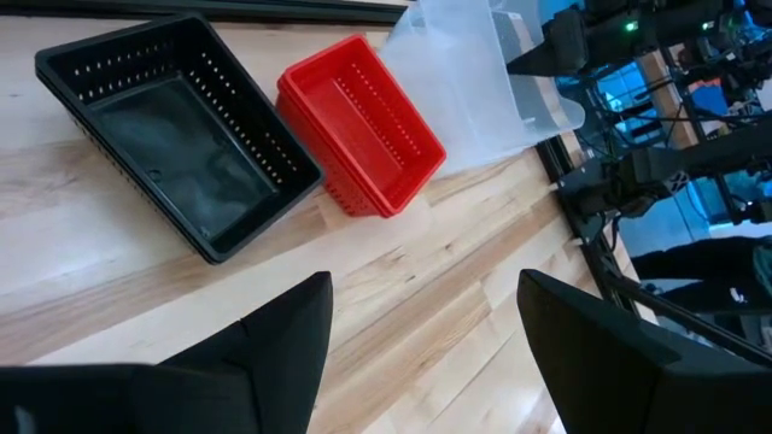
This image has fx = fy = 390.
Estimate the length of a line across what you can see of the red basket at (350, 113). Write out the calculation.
True size: about 15.5 cm
Edges: (309, 58), (408, 202)
Size in the image = sqrt((408 - 309)^2 + (202 - 58)^2) = 175 px
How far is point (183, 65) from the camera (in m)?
0.318
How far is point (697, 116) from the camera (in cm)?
171.6
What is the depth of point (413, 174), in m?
0.419
